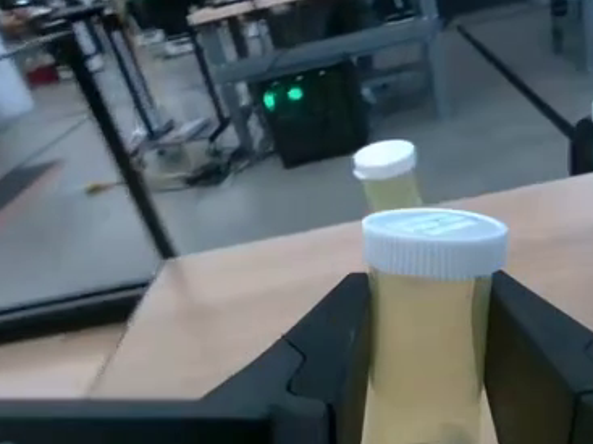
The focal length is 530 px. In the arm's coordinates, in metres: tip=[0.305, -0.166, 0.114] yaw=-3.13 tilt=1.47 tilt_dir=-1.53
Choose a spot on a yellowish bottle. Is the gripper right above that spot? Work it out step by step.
Yellowish bottle: pixel (435, 249)
Going straight down, the gripper lands at: (417, 294)
Error right in the image ≈ 0.005 m
Error up in the image ≈ -0.012 m, after correcting for the viewing angle (in raw pixels, the point is above the landing spot)
Image right, in the arm's axes = (cos(yaw), sin(yaw)) = (cos(-3.13), sin(-3.13)) = (-1.000, -0.012)
Image up, in the arm's axes = (-sin(yaw), cos(yaw)) = (0.012, -1.000)
Move = error right × image right + error up × image up = 0.005 × (-1.000, -0.012) + (-0.012) × (0.012, -1.000) = (-0.005, 0.012) m
New position = tip + move = (0.305, -0.166) + (-0.005, 0.012) = (0.300, -0.154) m
Distance to move = √((-0.005)² + 0.012²) = 0.013 m
Lined up (within 0.02 m)? 0.013 < 0.02, so yes
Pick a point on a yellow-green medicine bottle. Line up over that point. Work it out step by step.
Yellow-green medicine bottle: pixel (385, 160)
Going straight down, the gripper lands at: (417, 294)
Error right in the image ≈ -0.008 m
Error up in the image ≈ 0.120 m
Image right, in the arm's axes = (cos(yaw), sin(yaw)) = (cos(-3.13), sin(-3.13)) = (-1.000, -0.012)
Image up, in the arm's axes = (-sin(yaw), cos(yaw)) = (0.012, -1.000)
Move = error right × image right + error up × image up = -0.008 × (-1.000, -0.012) + 0.120 × (0.012, -1.000) = (0.009, -0.120) m
New position = tip + move = (0.305, -0.166) + (0.009, -0.120) = (0.314, -0.286) m
Distance to move = √(0.009² + (-0.120)²) = 0.120 m
Lined up already (within 0.02 m)? 0.120 ≥ 0.02, so no
